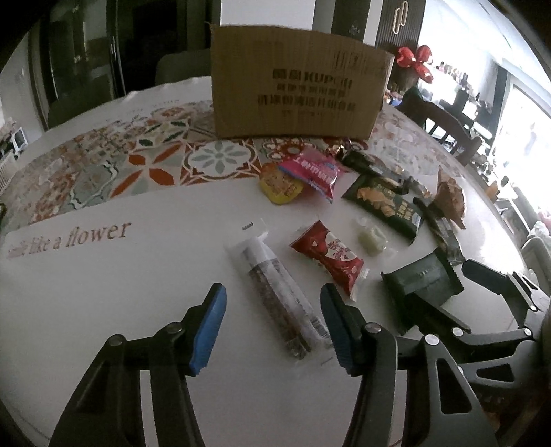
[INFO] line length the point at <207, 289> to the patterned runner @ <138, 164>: 195 mm
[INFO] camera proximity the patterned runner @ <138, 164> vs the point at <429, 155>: the patterned runner @ <138, 164>
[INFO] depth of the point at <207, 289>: 136 mm
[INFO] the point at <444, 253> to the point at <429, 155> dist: 272 mm
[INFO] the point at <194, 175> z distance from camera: 208 mm
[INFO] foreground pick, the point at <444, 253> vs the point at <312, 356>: the point at <312, 356>
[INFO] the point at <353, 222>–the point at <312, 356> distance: 120 mm
